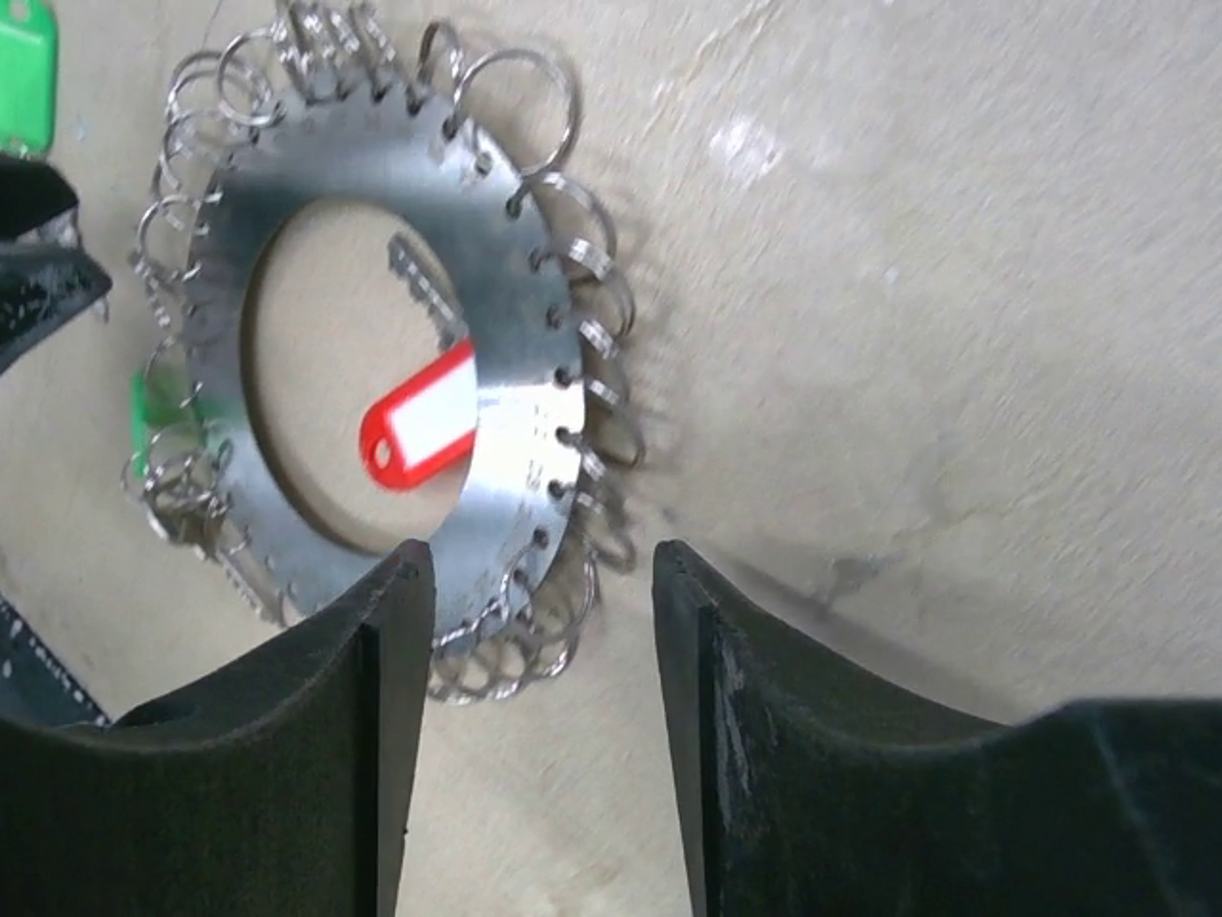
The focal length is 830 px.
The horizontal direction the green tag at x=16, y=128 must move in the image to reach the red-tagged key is right.
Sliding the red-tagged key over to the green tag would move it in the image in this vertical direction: up.
